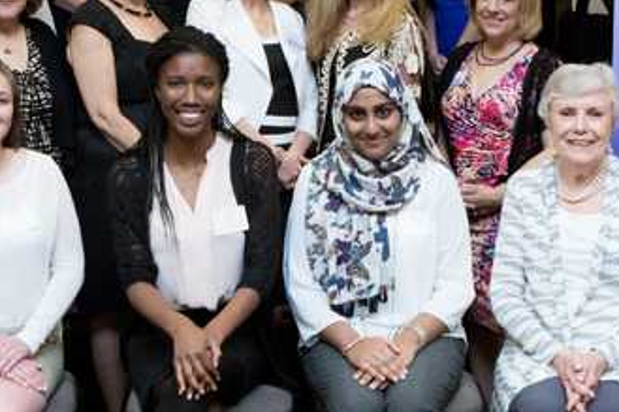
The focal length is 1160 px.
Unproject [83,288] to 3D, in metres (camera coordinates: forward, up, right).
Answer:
(3.42, -0.24, -0.67)

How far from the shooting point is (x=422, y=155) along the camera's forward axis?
3050 mm

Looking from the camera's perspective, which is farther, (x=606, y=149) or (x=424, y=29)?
(x=424, y=29)

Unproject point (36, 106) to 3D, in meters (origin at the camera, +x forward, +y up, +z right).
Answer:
(3.35, 0.29, -0.79)

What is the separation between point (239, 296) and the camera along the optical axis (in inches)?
119

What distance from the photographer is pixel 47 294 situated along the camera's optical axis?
3.00 meters

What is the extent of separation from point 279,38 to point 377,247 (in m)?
0.81

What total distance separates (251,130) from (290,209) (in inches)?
15.1

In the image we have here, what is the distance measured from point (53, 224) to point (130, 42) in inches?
26.7

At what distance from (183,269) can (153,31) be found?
0.84m

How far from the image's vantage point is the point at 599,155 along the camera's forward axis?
295 centimetres

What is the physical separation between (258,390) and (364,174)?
616 millimetres

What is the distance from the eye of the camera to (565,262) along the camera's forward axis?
2949 millimetres

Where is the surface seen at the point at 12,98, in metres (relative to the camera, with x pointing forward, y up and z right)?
(2.94, 0.27, -0.76)

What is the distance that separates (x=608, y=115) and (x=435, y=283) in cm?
61

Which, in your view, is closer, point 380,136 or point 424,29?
point 380,136

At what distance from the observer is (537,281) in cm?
297

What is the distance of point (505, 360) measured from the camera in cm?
301

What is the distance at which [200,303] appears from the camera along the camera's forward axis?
3054mm

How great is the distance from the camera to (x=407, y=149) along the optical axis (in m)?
3.02

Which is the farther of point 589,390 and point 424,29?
point 424,29
